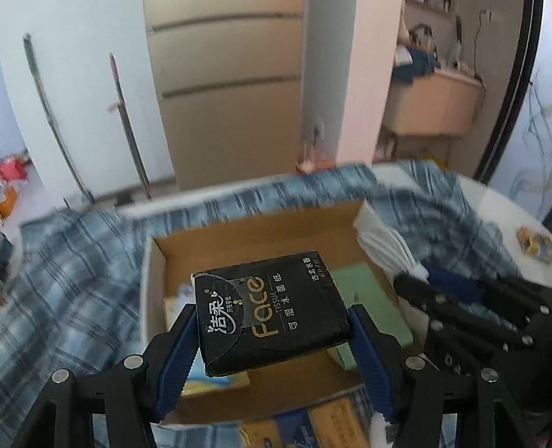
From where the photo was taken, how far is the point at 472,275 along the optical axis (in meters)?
0.258

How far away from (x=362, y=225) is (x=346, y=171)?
0.460 feet

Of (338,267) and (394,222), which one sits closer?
(338,267)

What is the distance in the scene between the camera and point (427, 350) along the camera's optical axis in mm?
104

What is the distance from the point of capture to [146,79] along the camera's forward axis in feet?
3.684

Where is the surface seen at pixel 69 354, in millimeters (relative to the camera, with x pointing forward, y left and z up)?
(172, 190, -117)

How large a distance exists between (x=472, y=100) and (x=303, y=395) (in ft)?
6.062

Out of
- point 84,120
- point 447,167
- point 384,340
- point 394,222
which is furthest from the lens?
point 447,167

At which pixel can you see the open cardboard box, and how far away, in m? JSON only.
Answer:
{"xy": [257, 227], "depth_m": 0.287}

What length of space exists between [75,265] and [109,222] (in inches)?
3.33

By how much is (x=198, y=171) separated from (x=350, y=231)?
2.841ft

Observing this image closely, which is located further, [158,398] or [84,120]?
[84,120]

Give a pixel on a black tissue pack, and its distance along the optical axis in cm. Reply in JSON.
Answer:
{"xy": [270, 309], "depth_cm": 11.0}

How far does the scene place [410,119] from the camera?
125.8 centimetres

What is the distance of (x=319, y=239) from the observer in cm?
30.9

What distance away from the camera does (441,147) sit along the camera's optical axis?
1.888 meters

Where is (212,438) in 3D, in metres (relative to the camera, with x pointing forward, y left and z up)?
(0.158, 0.050, -0.167)

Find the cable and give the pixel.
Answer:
[385,245]

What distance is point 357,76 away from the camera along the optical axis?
1.029 m

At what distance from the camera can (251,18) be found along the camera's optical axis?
695mm
